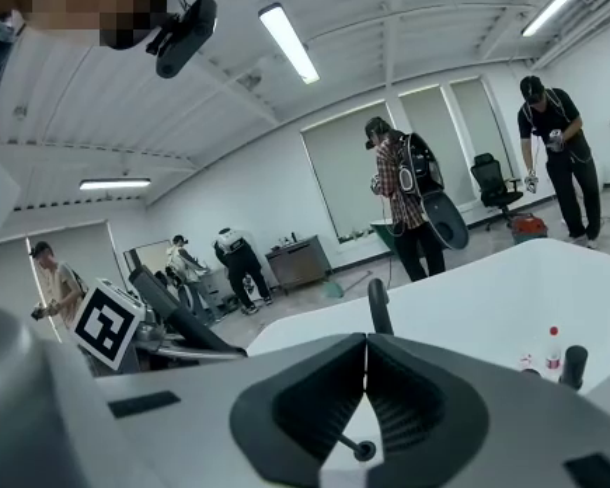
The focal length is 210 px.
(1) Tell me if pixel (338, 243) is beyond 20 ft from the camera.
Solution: No.
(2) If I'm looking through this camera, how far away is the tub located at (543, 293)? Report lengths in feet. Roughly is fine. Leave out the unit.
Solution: 2
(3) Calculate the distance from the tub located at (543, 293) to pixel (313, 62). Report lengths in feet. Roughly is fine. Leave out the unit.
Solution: 10
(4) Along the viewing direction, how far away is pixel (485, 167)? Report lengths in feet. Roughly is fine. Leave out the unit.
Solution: 7
